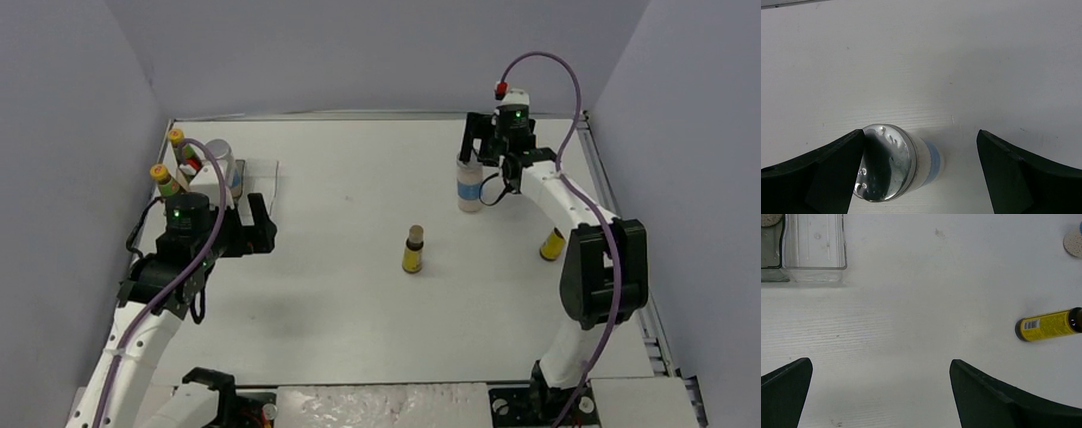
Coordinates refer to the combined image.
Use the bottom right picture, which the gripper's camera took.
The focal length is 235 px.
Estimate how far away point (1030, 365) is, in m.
0.411
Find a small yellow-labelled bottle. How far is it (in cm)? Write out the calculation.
Pixel: (1044, 324)
Opposite edges: (1048, 313), (1052, 338)
Size in pixels = sqrt((1052 - 1048)**2 + (338 - 313)**2) = 25 px
Real size ~ 3.8 cm
Depth = focal length * real size / size in pixels = 235 * 3.8 / 25 = 35.7 cm
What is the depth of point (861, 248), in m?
0.377
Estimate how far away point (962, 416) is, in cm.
12.4
